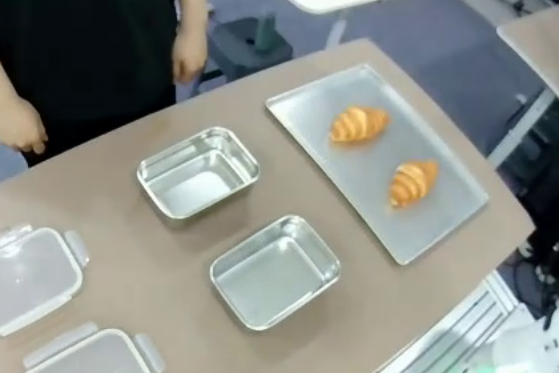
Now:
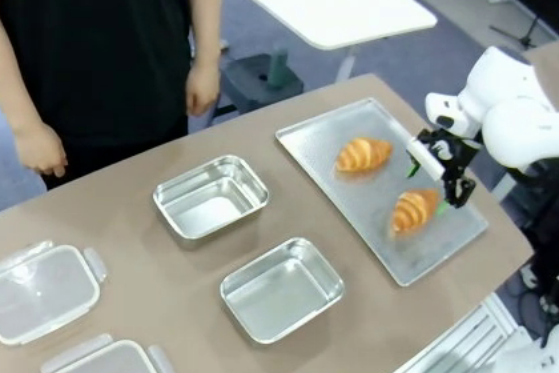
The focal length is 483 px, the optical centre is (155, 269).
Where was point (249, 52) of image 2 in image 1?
[236, 15]
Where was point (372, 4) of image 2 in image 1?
out of view
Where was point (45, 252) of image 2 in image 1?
[24, 236]
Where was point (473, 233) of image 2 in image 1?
[473, 207]
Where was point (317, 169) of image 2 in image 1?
[310, 140]
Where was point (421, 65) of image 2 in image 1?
[412, 29]
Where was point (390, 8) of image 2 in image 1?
out of view
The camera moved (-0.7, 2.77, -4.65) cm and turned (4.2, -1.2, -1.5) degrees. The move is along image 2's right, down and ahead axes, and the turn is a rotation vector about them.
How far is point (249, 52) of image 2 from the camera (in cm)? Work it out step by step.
Same point in image 1: (236, 15)
Lens distortion: too large to triangulate
Depth by eye ≈ 242.3 cm
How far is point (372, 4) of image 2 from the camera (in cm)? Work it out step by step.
Same point in image 1: out of view, so can't triangulate
Depth by eye ≈ 126.8 cm
